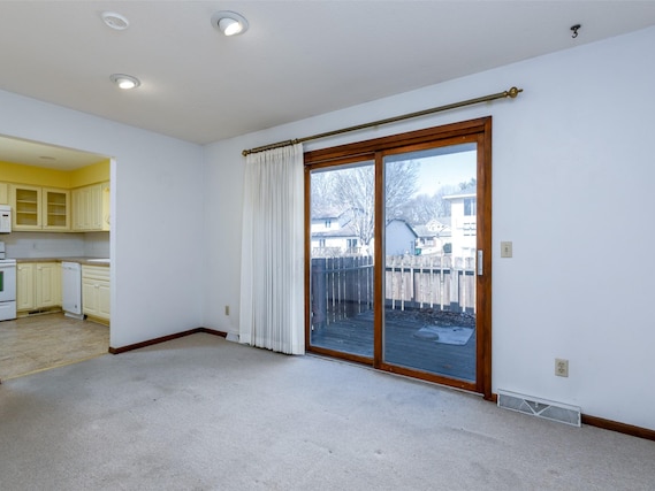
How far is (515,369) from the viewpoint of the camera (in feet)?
8.48

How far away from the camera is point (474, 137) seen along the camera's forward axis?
2.75 metres

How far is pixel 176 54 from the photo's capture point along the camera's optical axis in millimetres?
2321

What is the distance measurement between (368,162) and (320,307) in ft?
5.42

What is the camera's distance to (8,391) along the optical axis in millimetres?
2612

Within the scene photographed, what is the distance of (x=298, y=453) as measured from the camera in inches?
75.9

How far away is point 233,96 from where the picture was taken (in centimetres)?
301

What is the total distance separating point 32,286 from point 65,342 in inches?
82.8

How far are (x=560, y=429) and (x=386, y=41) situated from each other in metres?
2.76

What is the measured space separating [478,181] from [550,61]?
92 cm

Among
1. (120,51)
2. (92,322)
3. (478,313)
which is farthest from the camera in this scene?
(92,322)

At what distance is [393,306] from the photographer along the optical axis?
3.24 m

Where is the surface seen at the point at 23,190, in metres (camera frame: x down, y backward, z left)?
(-0.93, -5.49, 5.14)

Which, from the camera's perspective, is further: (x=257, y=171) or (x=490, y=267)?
(x=257, y=171)

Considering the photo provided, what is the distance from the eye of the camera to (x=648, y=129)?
2.20m

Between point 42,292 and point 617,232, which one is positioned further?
point 42,292

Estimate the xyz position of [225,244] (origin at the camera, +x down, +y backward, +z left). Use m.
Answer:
(-0.02, -4.36, 1.34)

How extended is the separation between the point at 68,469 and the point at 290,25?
2.78 m

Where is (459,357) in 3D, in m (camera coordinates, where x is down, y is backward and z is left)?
(1.00, -3.09, -1.17)

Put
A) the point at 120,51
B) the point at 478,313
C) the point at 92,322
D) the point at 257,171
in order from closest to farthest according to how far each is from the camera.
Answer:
the point at 120,51 → the point at 478,313 → the point at 257,171 → the point at 92,322

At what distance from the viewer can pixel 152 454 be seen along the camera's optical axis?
6.14 feet

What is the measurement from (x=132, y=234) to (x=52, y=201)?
345 centimetres

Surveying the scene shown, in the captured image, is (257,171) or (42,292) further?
(42,292)
